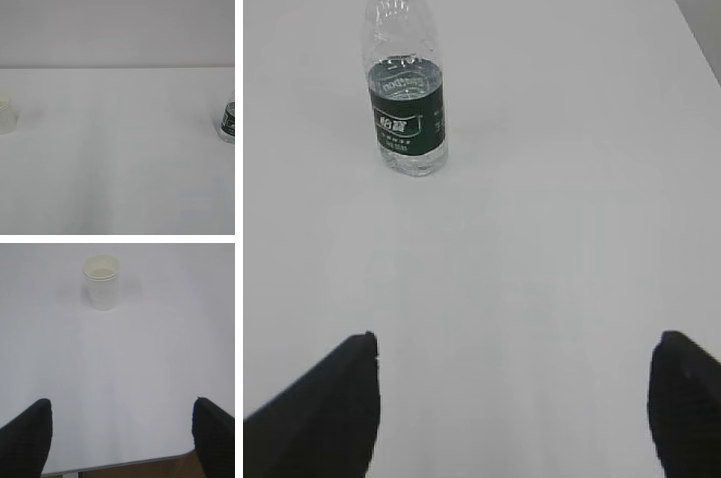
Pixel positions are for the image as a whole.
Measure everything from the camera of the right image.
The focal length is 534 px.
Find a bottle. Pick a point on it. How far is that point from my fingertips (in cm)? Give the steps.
Where the fingertips would meet: pixel (510, 350), depth: about 12.1 cm
Bottle: pixel (407, 87), depth: about 40.4 cm
Ahead = object depth - fingertip depth = 40.4 - 12.1 = 28.3 cm
Right of the fingertips: about -8.1 cm
Down from the fingertips: about -13.9 cm
Total distance = sqrt(ahead^2 + right^2 + down^2) = sqrt(28.3^2 + (-8.1)^2 + (-13.9)^2) = 32.6 cm
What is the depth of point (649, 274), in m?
0.42
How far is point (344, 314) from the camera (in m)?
0.38
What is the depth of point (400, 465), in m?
0.31
